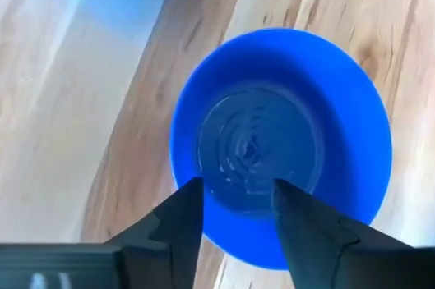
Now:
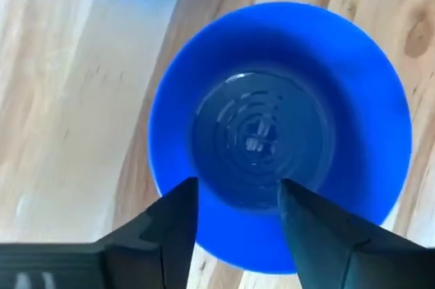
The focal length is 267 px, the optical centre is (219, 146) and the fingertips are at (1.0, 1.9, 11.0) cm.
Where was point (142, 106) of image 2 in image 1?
[116, 122]
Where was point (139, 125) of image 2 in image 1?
[112, 141]
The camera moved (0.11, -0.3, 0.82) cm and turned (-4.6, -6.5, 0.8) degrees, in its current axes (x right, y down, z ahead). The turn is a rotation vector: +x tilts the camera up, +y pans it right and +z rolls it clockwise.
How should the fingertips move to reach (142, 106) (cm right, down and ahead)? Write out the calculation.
Same point in image 1: (116, 122)
Lens distortion: small
Corrected for the turn = (116, 122) rotated by (4.6, 6.5, -0.8) degrees = (148, 103)
Shift in x = 148 - 142 = 6 px, too small to triangulate
Depth ≈ 15.3 cm
Right of the camera = (x - centre x) * depth / focal length = (142 - 219) * 15.3 / 267 = -4.4 cm
Down from the camera = (y - centre y) * depth / focal length = (106 - 146) * 15.3 / 267 = -2.3 cm
Offset = (right, down, depth) - fingertips = (-4.4, -2.3, 15.3) - (1.0, 1.9, 11.0) = (-5.4, -4.2, 4.3) cm
Between the fingers? no
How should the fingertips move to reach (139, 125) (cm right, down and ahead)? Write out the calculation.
Same point in image 1: (112, 141)
Lens distortion: small
Corrected for the turn = (112, 141) rotated by (4.6, 6.5, -0.8) degrees = (145, 121)
Shift in x = 145 - 139 = 6 px, too small to triangulate
Depth ≈ 15.3 cm
Right of the camera = (x - centre x) * depth / focal length = (139 - 219) * 15.3 / 267 = -4.6 cm
Down from the camera = (y - centre y) * depth / focal length = (125 - 146) * 15.3 / 267 = -1.2 cm
Offset = (right, down, depth) - fingertips = (-4.6, -1.2, 15.3) - (1.0, 1.9, 11.0) = (-5.6, -3.1, 4.3) cm
Between the fingers? no
